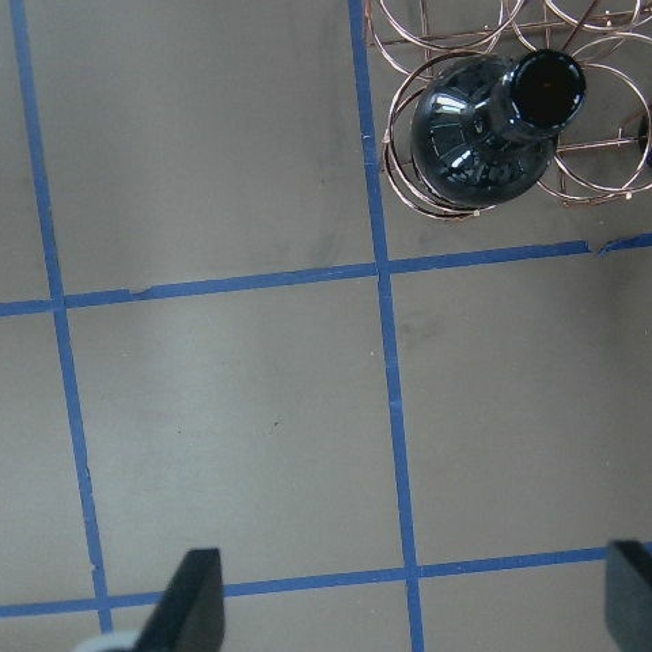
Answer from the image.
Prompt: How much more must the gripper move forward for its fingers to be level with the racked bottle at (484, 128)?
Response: 12.6 centimetres.

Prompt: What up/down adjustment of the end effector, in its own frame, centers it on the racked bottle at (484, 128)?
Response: Up by 13.4 centimetres.

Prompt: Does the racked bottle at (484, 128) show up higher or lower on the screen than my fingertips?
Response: Higher.

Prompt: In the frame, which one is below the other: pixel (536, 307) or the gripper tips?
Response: The gripper tips.

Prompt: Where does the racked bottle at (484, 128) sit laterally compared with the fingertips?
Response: Right by 4.0 centimetres.

